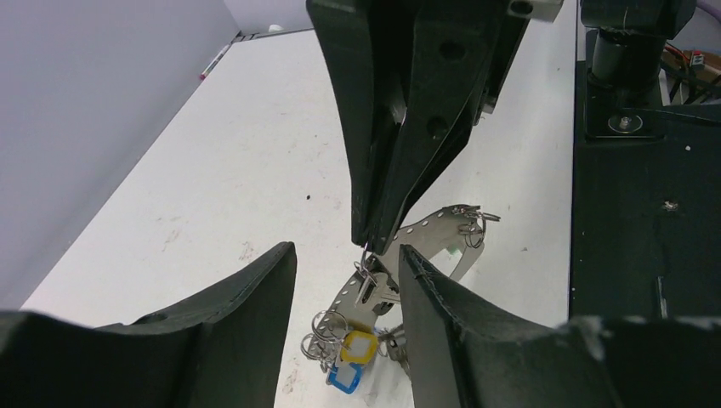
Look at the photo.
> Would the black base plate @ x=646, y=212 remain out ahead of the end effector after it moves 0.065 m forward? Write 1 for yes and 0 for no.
1
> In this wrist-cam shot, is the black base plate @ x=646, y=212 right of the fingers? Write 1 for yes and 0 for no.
1
